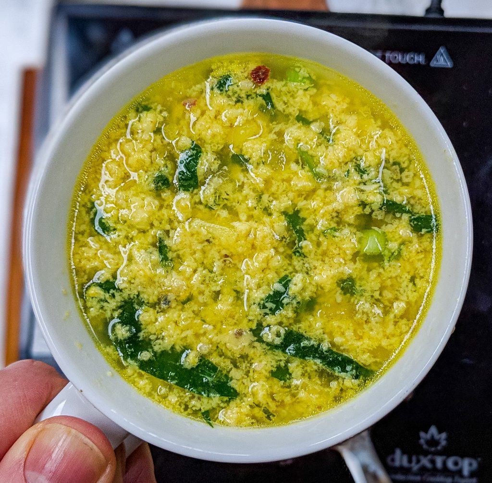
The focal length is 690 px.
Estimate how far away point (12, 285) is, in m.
0.211
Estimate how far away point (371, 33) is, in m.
0.192
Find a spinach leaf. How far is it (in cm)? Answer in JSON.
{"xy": [164, 358], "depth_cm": 17.3}
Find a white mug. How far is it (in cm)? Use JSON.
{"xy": [58, 273], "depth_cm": 16.7}
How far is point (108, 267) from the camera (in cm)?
17.2
